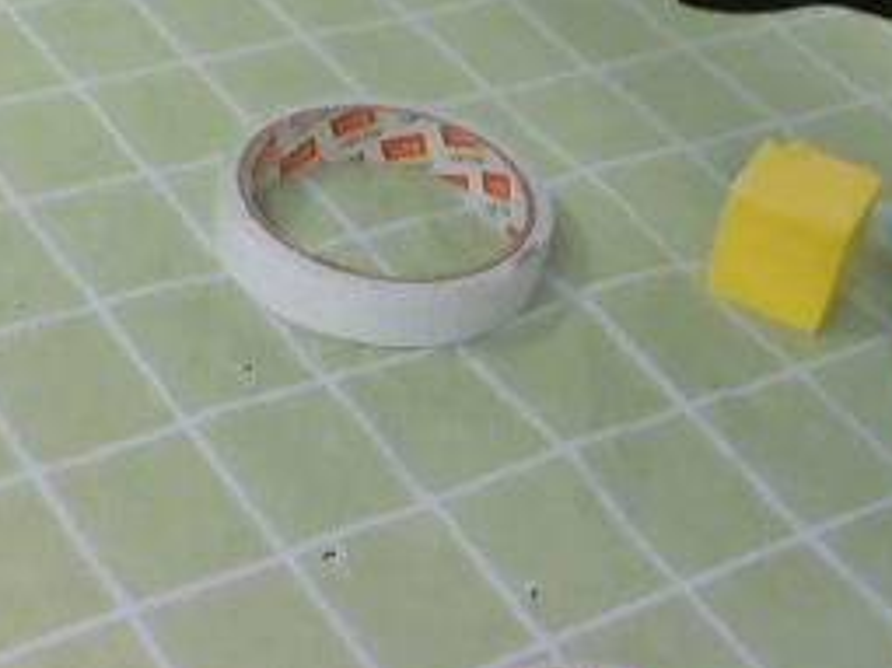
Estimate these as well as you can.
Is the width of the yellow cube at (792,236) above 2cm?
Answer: Yes.
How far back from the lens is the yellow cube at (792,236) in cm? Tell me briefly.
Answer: Seen from the camera, the yellow cube at (792,236) lies at a depth of 58.8cm.
